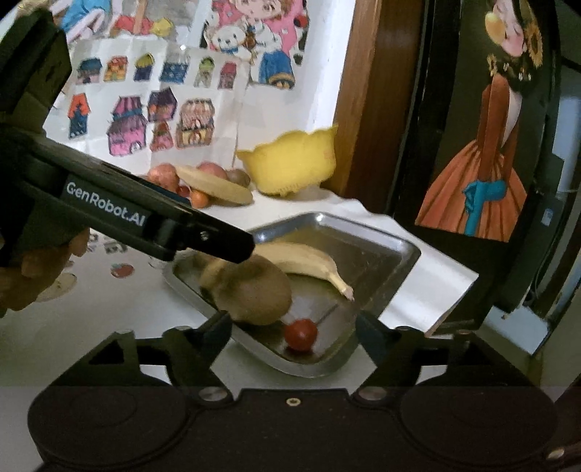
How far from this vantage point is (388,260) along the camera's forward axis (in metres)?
0.359

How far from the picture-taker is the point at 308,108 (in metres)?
0.633

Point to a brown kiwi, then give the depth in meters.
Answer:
(254, 292), 0.198 meters

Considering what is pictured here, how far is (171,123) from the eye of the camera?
0.440 m

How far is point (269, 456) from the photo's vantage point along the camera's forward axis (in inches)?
1.51

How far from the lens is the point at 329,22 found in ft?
1.684

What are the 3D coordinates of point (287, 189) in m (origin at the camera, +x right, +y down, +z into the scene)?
(-0.012, -0.115, 0.499)

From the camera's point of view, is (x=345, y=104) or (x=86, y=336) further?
(x=345, y=104)

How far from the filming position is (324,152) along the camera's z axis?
47.2 cm

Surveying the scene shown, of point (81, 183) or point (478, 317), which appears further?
point (478, 317)

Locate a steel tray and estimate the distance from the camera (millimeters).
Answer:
(384,254), 373 millimeters

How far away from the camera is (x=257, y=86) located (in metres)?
0.515

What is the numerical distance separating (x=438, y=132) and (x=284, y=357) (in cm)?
80.2

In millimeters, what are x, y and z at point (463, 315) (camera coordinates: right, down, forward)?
(864, 328, 1155)

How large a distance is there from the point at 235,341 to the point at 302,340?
55 mm

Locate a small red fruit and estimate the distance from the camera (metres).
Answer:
(301,334), 0.194 metres

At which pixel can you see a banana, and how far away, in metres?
[305,257], 0.288 metres

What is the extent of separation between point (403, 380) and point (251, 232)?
32.0 centimetres

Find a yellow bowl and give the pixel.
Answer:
(294, 167)

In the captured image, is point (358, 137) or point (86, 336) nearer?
point (86, 336)

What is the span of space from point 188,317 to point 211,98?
44.8 cm

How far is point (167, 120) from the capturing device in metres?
0.432
